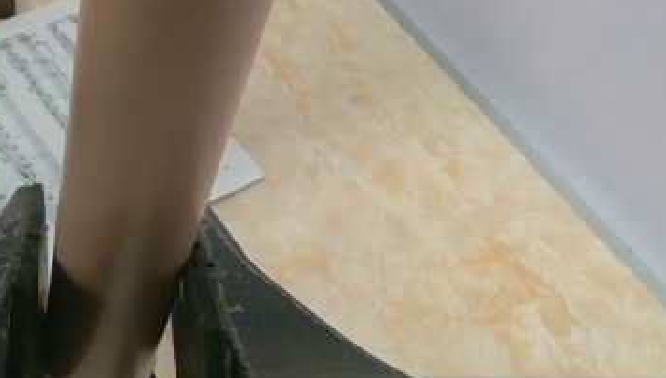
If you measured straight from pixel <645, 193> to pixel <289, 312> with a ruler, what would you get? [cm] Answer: Close to 58.6 centimeters.
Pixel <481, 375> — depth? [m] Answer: About 0.536 meters from the camera.
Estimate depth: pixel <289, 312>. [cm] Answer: About 10.3 centimeters.
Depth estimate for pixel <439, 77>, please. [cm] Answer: Around 70.0 centimeters.
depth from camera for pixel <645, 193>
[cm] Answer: 64.6 centimeters.
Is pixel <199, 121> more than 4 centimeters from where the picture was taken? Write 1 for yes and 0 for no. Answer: 1
